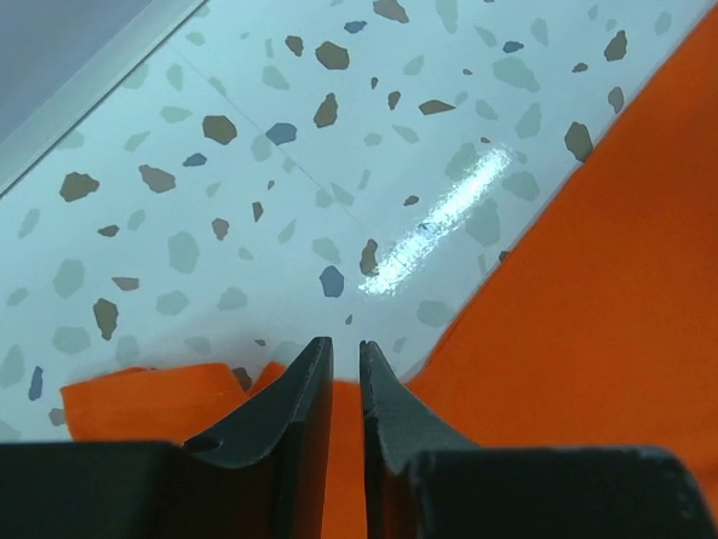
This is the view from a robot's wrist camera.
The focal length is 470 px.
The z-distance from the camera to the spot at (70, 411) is 22.5 cm.
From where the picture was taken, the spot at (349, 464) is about 22.6 cm away.
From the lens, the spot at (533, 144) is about 24.5 cm away.
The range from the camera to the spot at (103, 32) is 25.1 cm.
